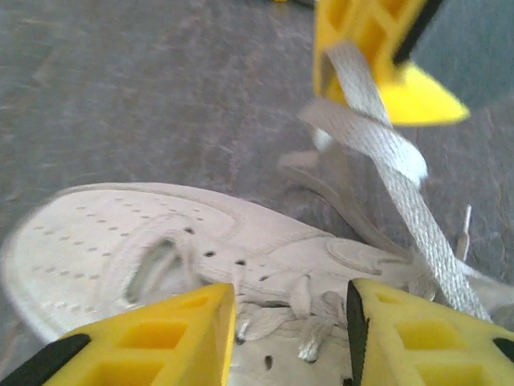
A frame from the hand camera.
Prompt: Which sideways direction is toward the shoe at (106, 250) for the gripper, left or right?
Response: left

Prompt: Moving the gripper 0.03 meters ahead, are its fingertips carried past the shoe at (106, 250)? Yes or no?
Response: no

